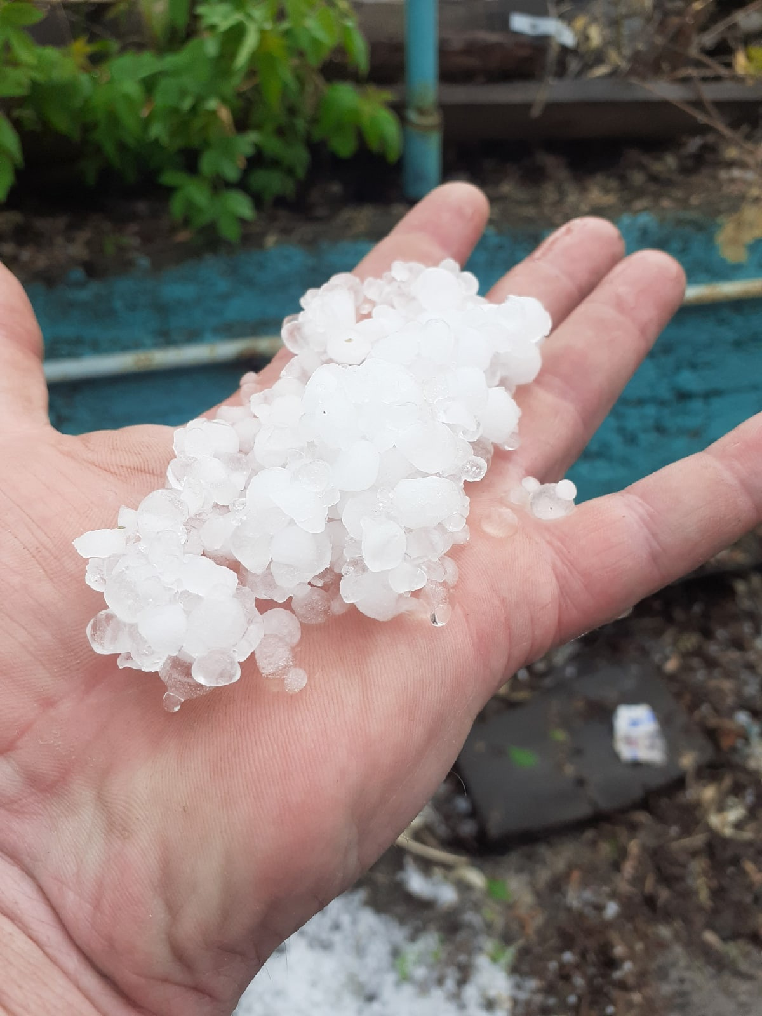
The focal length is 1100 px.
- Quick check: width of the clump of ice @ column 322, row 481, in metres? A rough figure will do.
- about 0.06 metres
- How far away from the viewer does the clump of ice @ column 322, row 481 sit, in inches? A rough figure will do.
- about 8 inches
